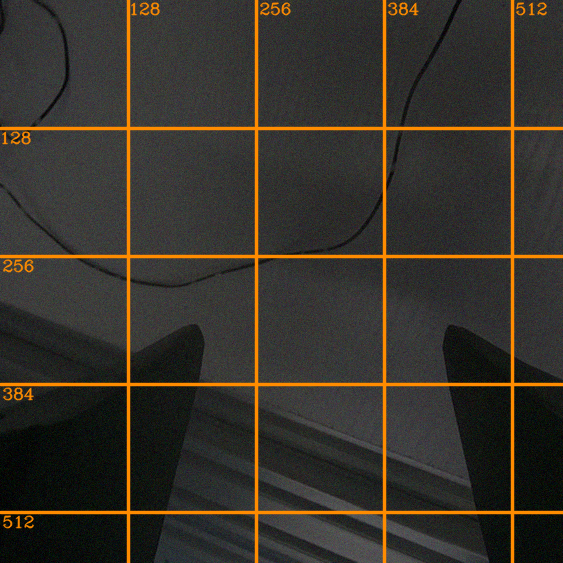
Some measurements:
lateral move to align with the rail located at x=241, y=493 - 4.6cm left
